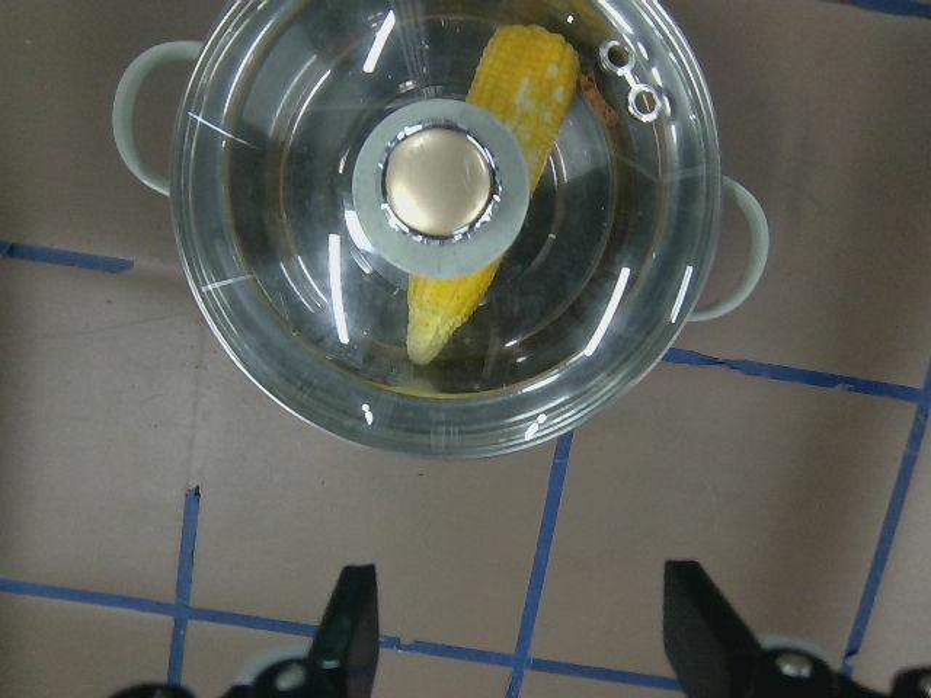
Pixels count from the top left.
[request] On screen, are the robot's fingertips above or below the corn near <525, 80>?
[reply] below
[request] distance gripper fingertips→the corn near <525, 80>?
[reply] 25.4 cm
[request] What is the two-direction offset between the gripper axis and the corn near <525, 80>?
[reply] right: 1.5 cm / up: 17.3 cm
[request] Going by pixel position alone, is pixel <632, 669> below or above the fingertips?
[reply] below
